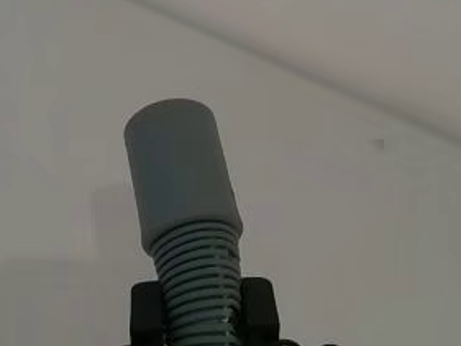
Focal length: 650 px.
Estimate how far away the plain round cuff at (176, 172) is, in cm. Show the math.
Physical size ≈ 3.4 cm
Edges: (160, 102), (189, 222)
Size in pixels = √((189 - 160)² + (222 - 102)²) = 123 px
Distance from the camera = focal length × physical size / size in pixels = 650 × 3.4 / 123 = 18.0 cm
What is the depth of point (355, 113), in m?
0.365
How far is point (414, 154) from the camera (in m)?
0.353
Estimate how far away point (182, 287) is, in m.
0.159
